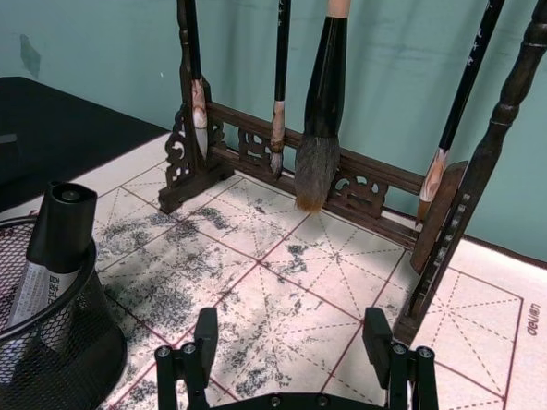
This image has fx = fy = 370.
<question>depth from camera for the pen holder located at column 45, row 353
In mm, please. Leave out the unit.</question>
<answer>179</answer>
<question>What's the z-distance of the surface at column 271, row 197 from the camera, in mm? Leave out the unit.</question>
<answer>398</answer>
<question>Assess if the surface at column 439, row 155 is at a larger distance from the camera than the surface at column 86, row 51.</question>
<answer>nope</answer>
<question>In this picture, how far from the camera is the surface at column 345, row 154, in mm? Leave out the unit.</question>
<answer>268</answer>
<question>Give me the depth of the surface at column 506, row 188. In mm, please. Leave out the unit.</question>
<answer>317</answer>
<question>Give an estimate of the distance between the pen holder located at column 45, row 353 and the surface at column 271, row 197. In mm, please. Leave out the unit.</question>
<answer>259</answer>
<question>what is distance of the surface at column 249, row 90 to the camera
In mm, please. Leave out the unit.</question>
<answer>426</answer>
